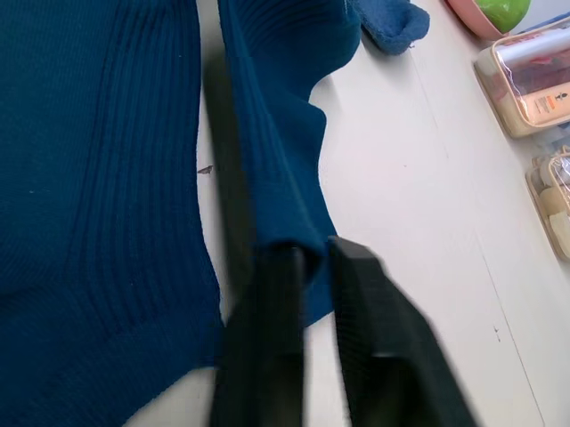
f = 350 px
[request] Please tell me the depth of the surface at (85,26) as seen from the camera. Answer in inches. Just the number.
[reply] 4.8
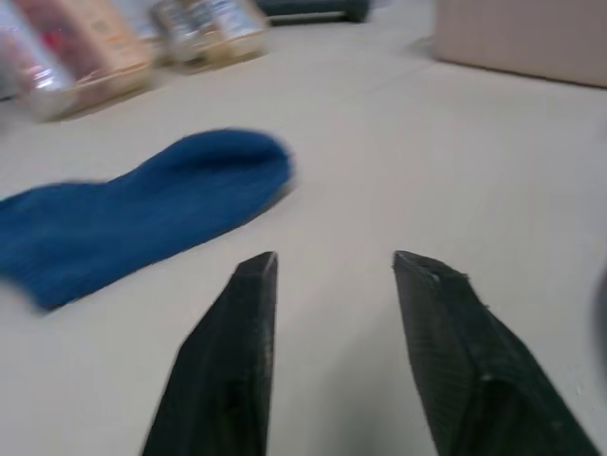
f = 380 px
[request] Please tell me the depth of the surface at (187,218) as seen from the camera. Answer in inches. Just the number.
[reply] 7.9
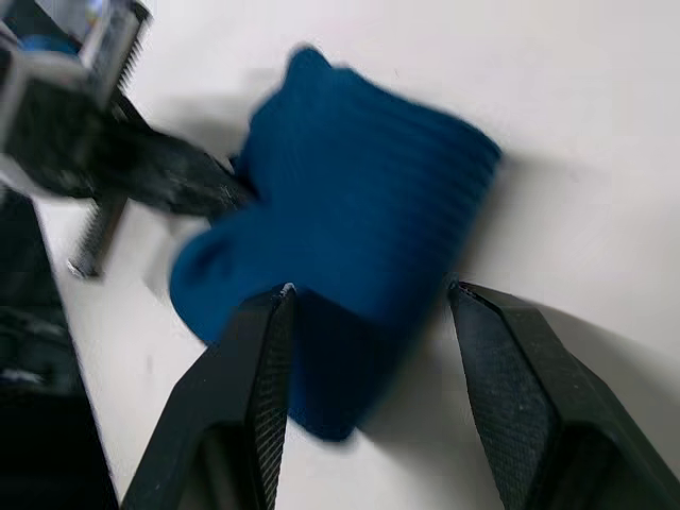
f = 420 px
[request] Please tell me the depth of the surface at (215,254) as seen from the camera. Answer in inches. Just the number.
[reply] 5.2
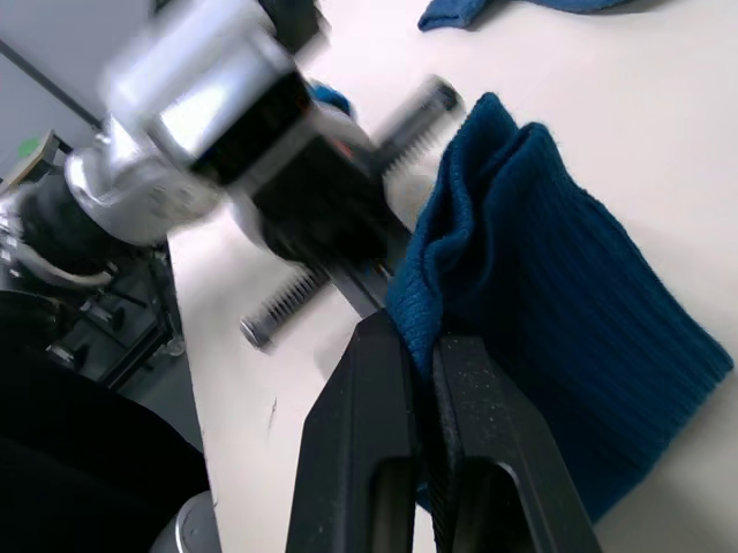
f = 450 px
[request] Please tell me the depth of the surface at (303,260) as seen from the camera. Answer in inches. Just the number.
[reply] 6.6
